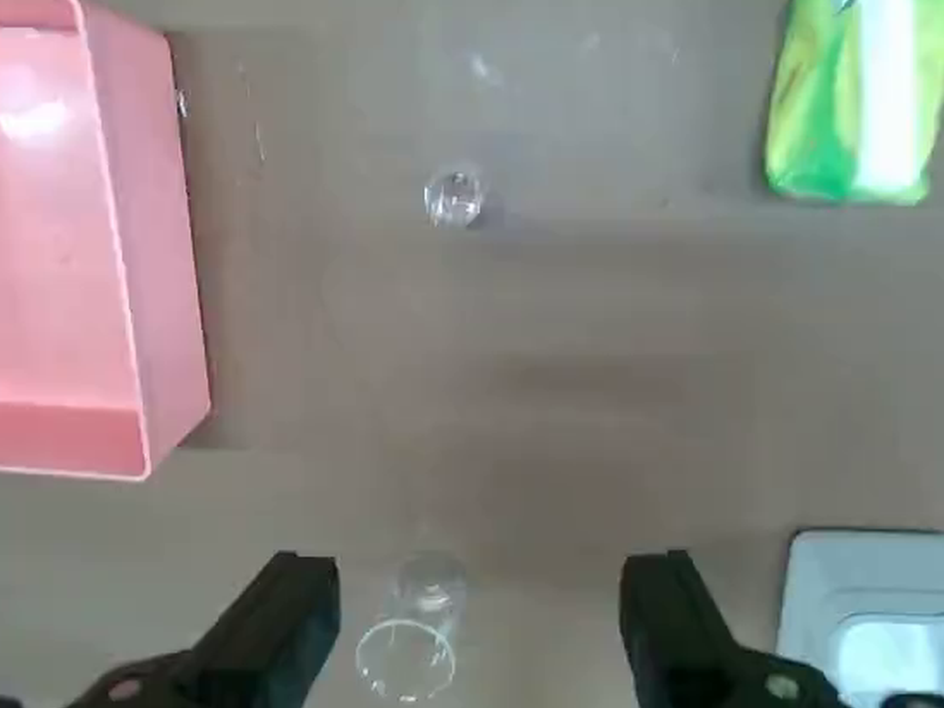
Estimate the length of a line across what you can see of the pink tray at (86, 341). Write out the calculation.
True span: about 31.5 cm
Edge pixels: (90, 6), (90, 475)
Span in the image = 475 - 6 = 469 px
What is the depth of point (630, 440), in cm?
54.5
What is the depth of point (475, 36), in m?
0.46
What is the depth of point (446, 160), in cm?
49.1
